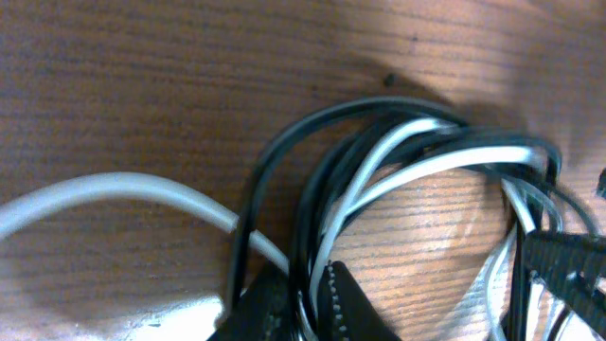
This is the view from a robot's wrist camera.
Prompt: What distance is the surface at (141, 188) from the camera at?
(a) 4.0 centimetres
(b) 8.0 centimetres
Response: b

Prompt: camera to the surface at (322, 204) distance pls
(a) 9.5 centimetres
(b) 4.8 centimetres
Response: a

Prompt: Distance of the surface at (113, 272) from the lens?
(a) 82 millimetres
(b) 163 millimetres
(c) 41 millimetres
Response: a

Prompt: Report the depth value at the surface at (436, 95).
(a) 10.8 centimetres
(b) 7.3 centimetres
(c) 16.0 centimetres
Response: a

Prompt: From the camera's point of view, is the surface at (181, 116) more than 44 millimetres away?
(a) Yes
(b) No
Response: a

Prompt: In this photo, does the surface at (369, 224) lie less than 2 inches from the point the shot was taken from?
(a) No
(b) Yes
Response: a

